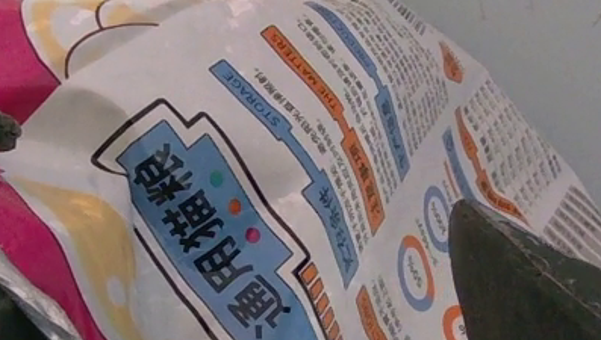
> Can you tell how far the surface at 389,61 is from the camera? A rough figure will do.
About 23 centimetres.
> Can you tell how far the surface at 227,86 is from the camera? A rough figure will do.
About 17 centimetres.
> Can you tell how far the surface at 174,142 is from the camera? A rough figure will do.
About 15 centimetres.
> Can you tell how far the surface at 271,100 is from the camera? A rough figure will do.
About 18 centimetres.
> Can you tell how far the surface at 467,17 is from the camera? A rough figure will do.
About 38 centimetres.
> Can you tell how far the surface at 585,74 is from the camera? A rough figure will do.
About 38 centimetres.
